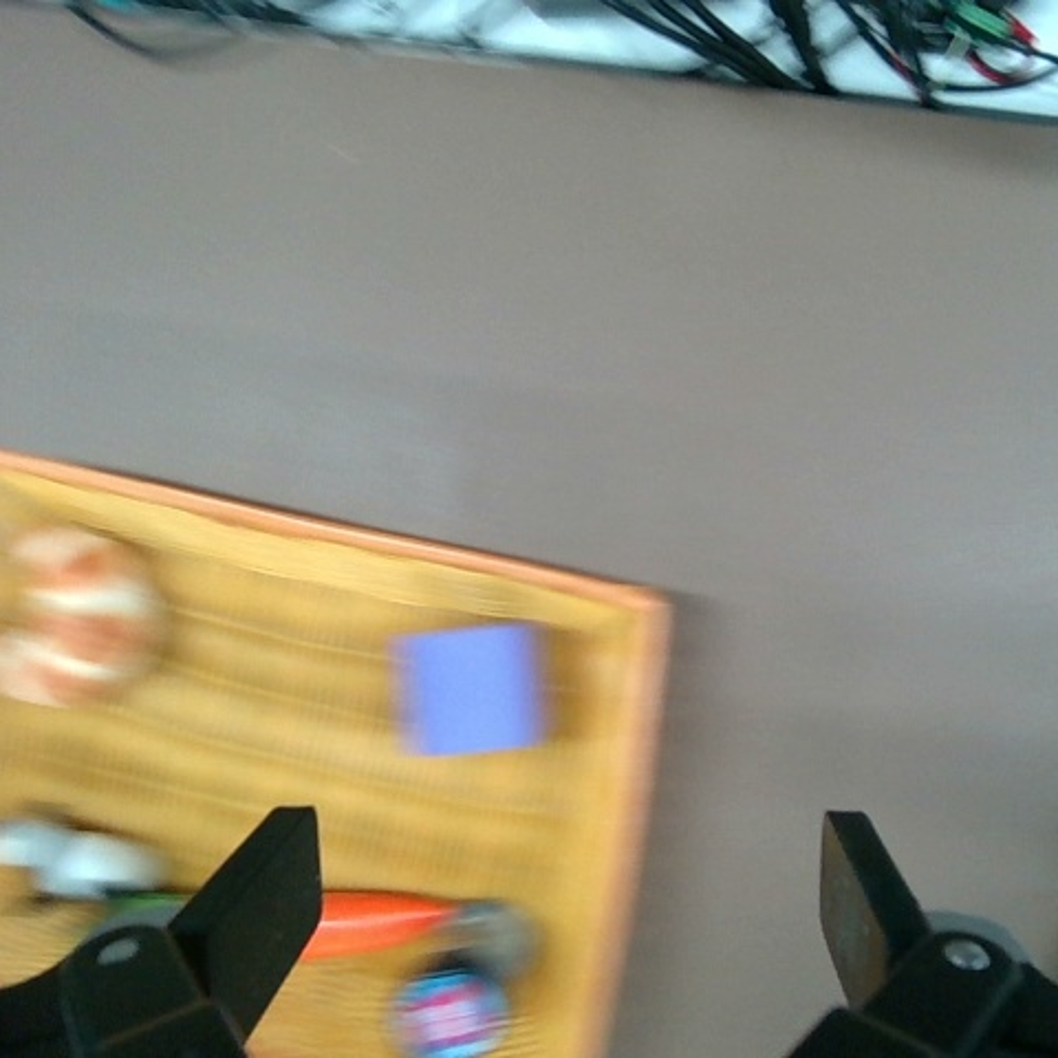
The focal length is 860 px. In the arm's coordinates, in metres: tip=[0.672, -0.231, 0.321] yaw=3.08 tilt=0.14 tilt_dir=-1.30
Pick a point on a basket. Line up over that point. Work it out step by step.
Basket: pixel (267, 706)
Spot straight below the gripper: (629, 687)
Error right in the picture: about -0.212 m
Error up in the picture: about -0.016 m
Picture right, in the arm's axes = (cos(yaw), sin(yaw)) = (cos(3.08), sin(3.08)) = (-0.998, 0.062)
Picture up, in the arm's axes = (-sin(yaw), cos(yaw)) = (-0.062, -0.998)
Move = error right * picture right + error up * picture up = -0.212 * (-0.998, 0.062) + (-0.016) * (-0.062, -0.998) = (0.213, 0.003) m
Target = tip + move = (0.672, -0.231) + (0.213, 0.003) = (0.885, -0.228) m
Length of the move = sqrt(0.213^2 + 0.003^2) = 0.213 m
Lined up before the move (within 0.02 m)? 0.213 >= 0.02, so no
